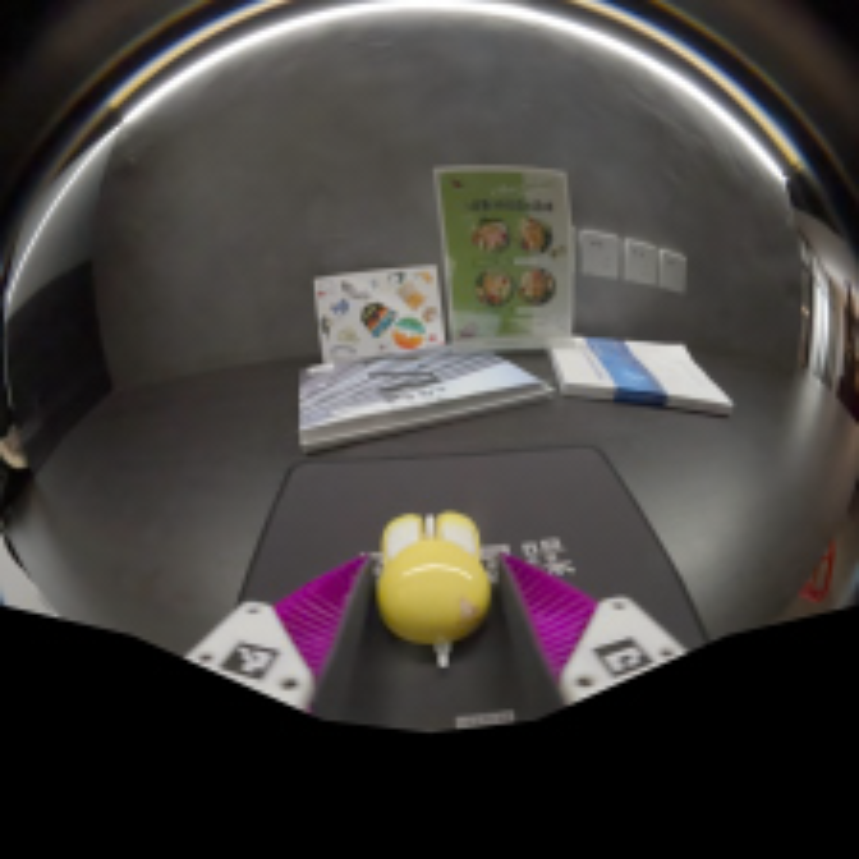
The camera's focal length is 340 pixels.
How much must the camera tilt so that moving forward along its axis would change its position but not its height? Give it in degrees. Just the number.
31

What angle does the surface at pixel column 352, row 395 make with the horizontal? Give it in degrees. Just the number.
1

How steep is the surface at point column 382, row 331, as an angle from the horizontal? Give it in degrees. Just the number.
73

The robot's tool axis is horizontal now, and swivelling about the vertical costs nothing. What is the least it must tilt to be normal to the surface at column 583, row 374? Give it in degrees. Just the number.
88

